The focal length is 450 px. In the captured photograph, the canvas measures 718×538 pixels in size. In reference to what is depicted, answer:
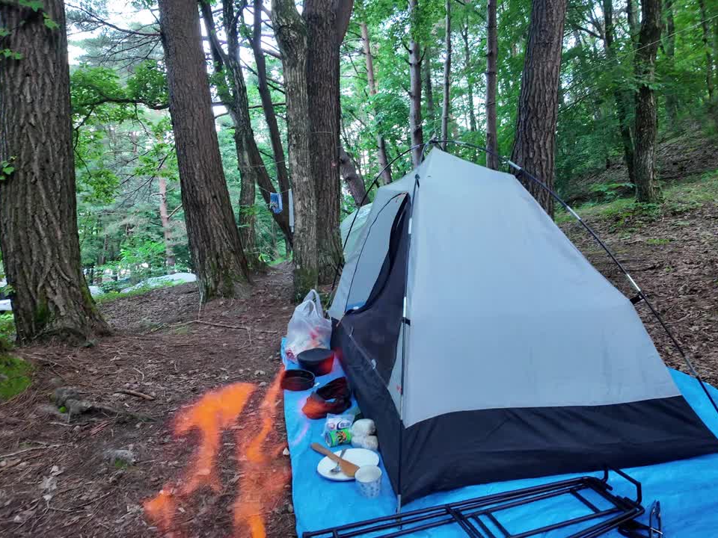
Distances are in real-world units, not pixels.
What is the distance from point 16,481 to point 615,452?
3077 millimetres

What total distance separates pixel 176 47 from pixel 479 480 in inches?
243

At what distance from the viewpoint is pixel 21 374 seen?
3070 millimetres

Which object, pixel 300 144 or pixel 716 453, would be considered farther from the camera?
pixel 300 144

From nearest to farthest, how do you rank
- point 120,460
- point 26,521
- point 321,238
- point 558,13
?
1. point 26,521
2. point 120,460
3. point 558,13
4. point 321,238

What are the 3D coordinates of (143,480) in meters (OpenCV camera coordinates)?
(-1.15, 1.13, 2.42)

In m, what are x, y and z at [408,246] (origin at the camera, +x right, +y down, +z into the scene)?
(0.30, -0.14, 2.74)

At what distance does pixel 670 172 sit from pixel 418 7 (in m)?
6.43

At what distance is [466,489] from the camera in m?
2.22

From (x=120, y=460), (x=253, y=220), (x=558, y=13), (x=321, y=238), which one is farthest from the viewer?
(x=253, y=220)

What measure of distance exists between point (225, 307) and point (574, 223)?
6.57 meters

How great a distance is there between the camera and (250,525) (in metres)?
2.12

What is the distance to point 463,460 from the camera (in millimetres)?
2273

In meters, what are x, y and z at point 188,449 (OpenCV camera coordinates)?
(-1.03, 1.09, 2.74)

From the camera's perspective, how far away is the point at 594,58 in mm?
7640

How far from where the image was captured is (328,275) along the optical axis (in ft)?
20.5

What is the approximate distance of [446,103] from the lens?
9.68 meters

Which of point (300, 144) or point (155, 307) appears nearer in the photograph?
point (300, 144)

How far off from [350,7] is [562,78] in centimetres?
427

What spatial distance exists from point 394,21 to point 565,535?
35.5 feet

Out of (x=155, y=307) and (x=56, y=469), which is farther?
(x=155, y=307)

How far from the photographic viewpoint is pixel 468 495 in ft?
7.16

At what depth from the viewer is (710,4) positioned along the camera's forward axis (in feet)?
28.8
